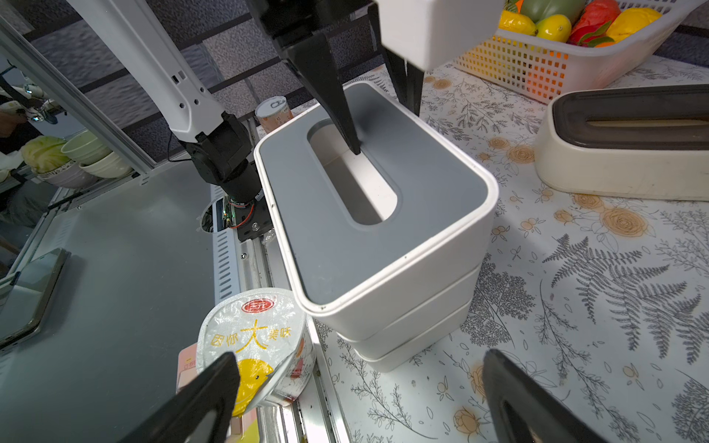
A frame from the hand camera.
Which horizontal way, in image terms, does the floral cloth at (592, 300) need to be moved to align with the gripper? Answer: left
Would the grey lid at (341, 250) be too far away for the gripper fingertips to reach if they can move at most 9 cm in a straight line? Answer yes or no. Answer: no
Which is it for the grey lid to reach the floral cloth at (592, 300): farther from the camera, or closer to it? Answer: farther
